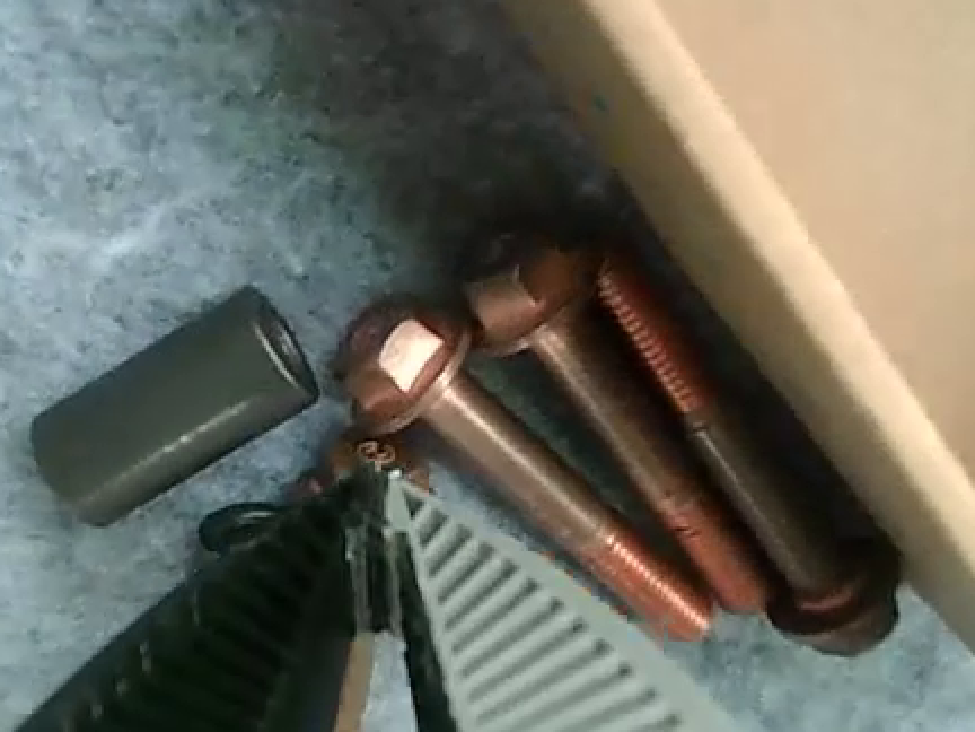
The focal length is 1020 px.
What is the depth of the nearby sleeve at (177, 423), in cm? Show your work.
Physical size: about 1.7 cm
Opposite edges: (137, 354), (204, 469)
Size in the image = sqrt((204 - 137)^2 + (469 - 354)^2) = 133 px
Distance = focal length * physical size / size in the image = 1020 * 1.7 / 133 = 13.0 cm
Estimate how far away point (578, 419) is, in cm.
15.3
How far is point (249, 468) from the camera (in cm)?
15.0
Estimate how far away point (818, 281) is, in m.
0.092
